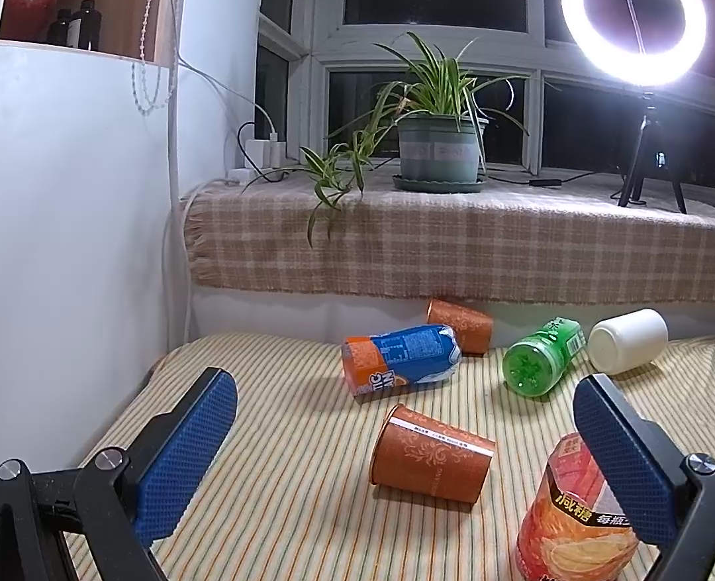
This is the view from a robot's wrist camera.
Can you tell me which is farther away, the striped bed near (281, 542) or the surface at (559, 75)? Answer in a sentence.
Seen from the camera, of the striped bed near (281, 542) and the surface at (559, 75) the further one is the surface at (559, 75).
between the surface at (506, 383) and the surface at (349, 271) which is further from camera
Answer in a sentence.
Given the surface at (506, 383) and the surface at (349, 271), the farther one from the lens is the surface at (349, 271).
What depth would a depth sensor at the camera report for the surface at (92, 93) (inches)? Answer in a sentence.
The surface at (92, 93) is at a depth of 13.4 in.
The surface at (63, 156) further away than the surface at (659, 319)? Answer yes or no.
No.
